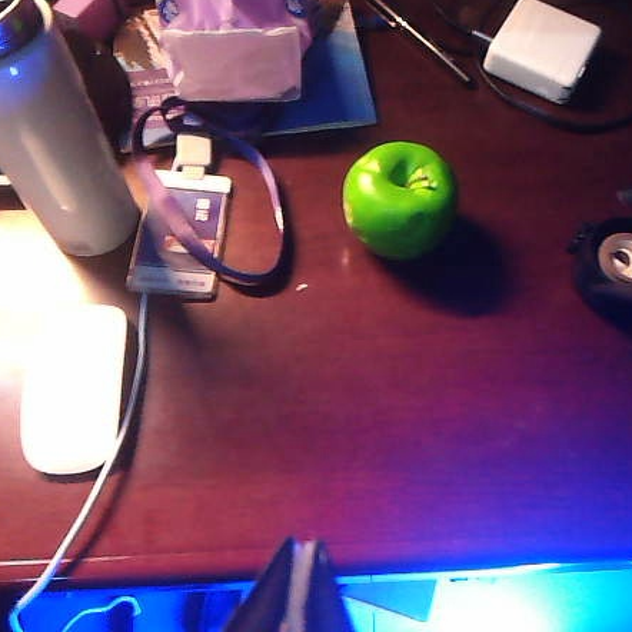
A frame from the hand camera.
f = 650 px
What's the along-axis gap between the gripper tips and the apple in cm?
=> 34.8
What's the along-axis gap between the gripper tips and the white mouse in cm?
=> 27.1
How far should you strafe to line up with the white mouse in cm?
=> left by 18.1
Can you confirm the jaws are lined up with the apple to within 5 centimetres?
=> no
